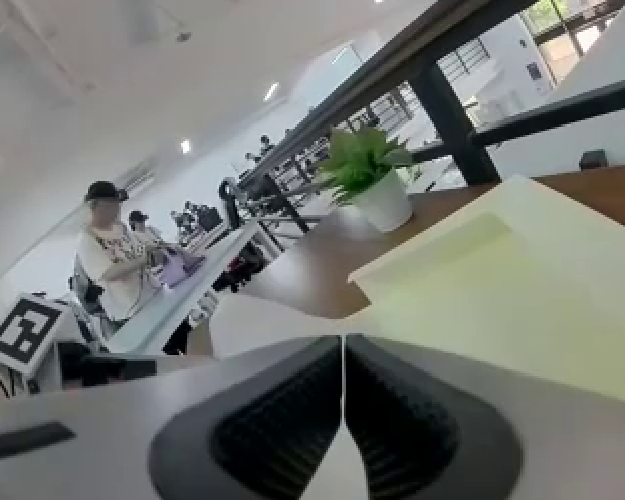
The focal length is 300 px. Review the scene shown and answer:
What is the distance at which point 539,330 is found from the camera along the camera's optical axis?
20.2 cm

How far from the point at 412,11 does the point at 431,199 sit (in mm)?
5816

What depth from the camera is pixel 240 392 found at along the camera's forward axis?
0.263ft

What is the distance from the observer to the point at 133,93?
11.838 ft

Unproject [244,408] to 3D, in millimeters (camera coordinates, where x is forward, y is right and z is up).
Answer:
(74, -17, -40)

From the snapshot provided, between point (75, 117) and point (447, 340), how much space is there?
5013 mm

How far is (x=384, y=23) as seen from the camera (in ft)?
14.03

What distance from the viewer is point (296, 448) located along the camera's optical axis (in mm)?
91

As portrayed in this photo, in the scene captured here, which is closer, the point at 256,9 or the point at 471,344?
the point at 471,344

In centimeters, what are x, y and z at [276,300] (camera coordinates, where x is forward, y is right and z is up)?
(64.4, -7.5, -10.5)

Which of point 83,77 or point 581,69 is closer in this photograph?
point 581,69

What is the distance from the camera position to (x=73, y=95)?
10.714 feet

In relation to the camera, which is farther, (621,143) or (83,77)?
(83,77)

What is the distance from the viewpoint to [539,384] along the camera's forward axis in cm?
6.7

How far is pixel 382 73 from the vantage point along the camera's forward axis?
1.656ft

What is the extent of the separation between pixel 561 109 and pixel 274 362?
1.563 ft

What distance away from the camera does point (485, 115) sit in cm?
459.4

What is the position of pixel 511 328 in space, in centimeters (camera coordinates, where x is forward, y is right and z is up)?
(22.5, 16.2, -7.1)

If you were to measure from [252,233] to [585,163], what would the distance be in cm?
213.2

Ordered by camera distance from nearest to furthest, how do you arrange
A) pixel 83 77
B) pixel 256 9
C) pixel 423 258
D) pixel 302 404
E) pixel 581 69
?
pixel 302 404
pixel 423 258
pixel 581 69
pixel 83 77
pixel 256 9

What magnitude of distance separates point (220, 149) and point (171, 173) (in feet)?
2.76

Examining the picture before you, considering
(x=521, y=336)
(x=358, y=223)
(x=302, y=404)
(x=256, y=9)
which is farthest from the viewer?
(x=256, y=9)

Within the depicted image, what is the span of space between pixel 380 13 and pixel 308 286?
18.277ft
